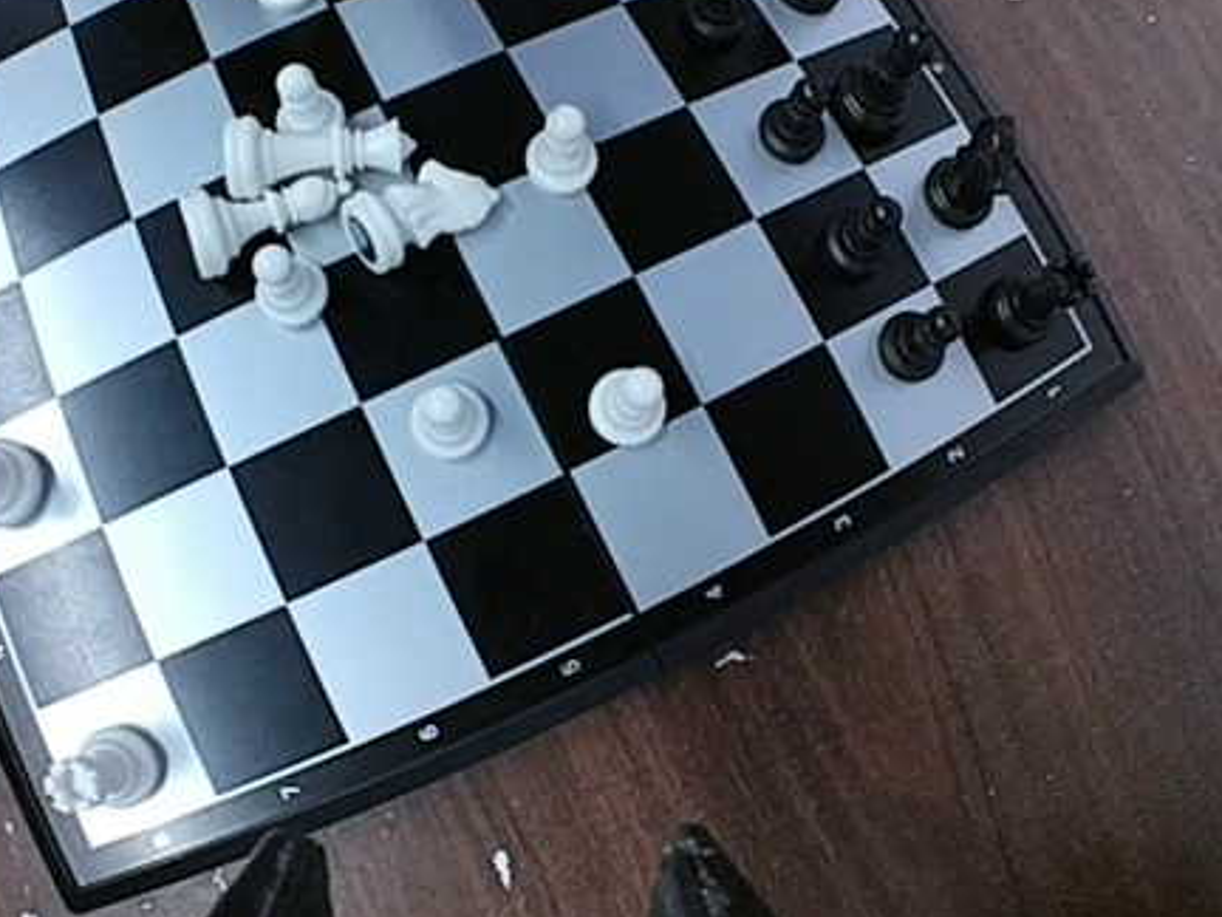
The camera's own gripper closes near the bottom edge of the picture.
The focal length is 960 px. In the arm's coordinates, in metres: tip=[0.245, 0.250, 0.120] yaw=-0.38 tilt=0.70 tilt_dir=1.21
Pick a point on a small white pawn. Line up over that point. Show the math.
Small white pawn: pixel (632, 394)
Going straight down, the gripper lands at: (493, 759)
Error right in the picture ≈ 0.029 m
Error up in the picture ≈ 0.072 m
Picture right, in the arm's axes = (cos(yaw), sin(yaw)) = (cos(-0.38), sin(-0.38)) = (0.929, -0.371)
Picture up, in the arm's axes = (-sin(yaw), cos(yaw)) = (0.371, 0.929)
Move = error right × picture right + error up × picture up = 0.029 × (0.929, -0.371) + 0.072 × (0.371, 0.929) = (0.054, 0.056) m
Goal = tip + move = (0.245, 0.250) + (0.054, 0.056) = (0.299, 0.306) m
Length of the move = √(0.054² + 0.056²) = 0.078 m
Lined up to begin with (within 0.02 m)? 0.078 ≥ 0.02, so no
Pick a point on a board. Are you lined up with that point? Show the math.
Board: pixel (329, 612)
Going straight down, the gripper lands at: (493, 759)
Error right in the picture ≈ -0.032 m
Error up in the picture ≈ 0.030 m
Picture right, in the arm's axes = (cos(yaw), sin(yaw)) = (cos(-0.38), sin(-0.38)) = (0.929, -0.371)
Picture up, in the arm's axes = (-sin(yaw), cos(yaw)) = (0.371, 0.929)
Move = error right × picture right + error up × picture up = -0.032 × (0.929, -0.371) + 0.030 × (0.371, 0.929) = (-0.019, 0.040) m
Goal = tip + move = (0.245, 0.250) + (-0.019, 0.040) = (0.226, 0.290) m
Length of the move = √((-0.019)² + 0.040²) = 0.044 m
Lined up (within 0.02 m)? 0.044 ≥ 0.02, so no
